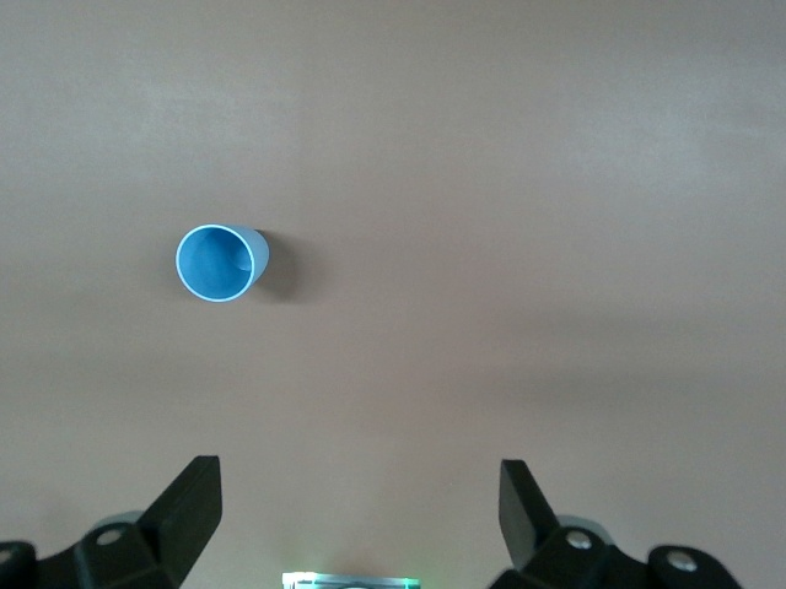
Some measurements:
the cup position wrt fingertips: left: 19.1 centimeters, up: 5.9 centimeters, forward: 39.8 centimeters
